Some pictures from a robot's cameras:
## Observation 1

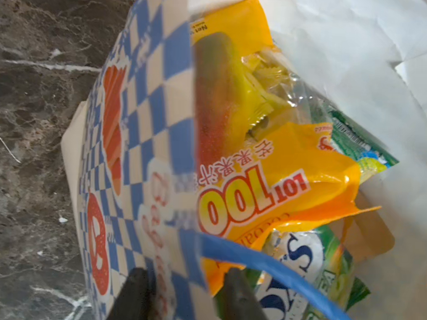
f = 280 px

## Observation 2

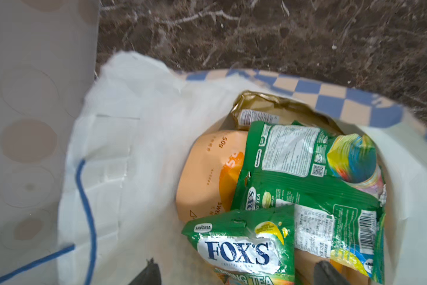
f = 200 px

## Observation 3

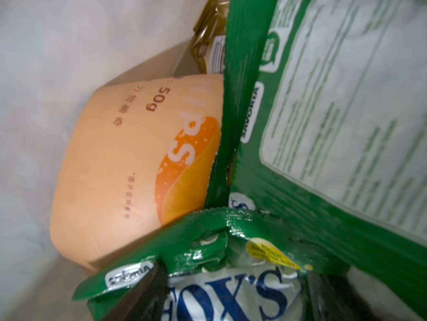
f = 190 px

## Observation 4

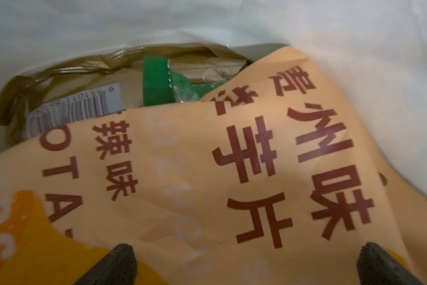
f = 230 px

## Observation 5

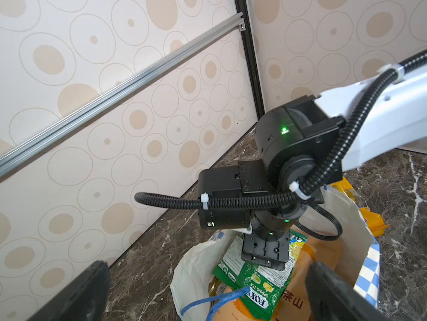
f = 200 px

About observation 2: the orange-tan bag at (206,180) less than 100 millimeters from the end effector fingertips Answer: no
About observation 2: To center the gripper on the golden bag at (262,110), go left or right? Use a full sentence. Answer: The golden bag at (262,110) lies to the gripper's right.
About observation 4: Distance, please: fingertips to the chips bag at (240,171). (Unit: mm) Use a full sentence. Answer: The distance from the fingertips to the chips bag at (240,171) is 34 millimeters.
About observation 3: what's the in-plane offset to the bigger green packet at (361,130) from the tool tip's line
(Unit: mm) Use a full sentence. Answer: Lining the jaws up with the bigger green packet at (361,130) requires a translation of 34 millimeters to the right and 73 millimeters up.
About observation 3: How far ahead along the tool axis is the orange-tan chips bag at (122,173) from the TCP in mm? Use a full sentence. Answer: Looking down the gripper's axis, the fingertips are behind the orange-tan chips bag at (122,173) by 12 millimeters.
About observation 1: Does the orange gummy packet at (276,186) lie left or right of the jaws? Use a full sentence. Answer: Measured against the claw, the orange gummy packet at (276,186) lies right.
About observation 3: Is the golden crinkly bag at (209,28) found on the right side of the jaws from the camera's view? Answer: no
